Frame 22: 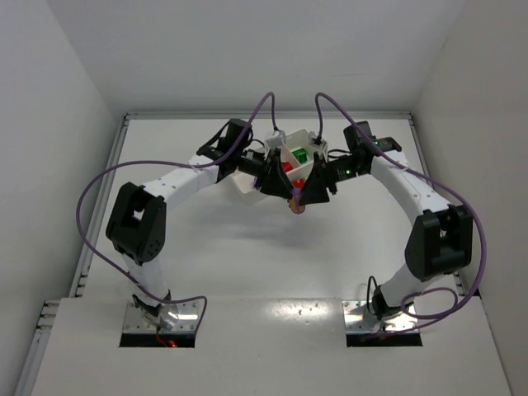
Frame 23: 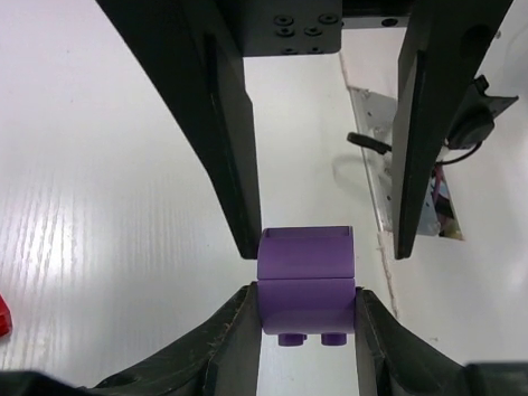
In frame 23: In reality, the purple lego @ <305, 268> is 3 cm wide.
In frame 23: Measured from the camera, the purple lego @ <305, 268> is 14 cm away.
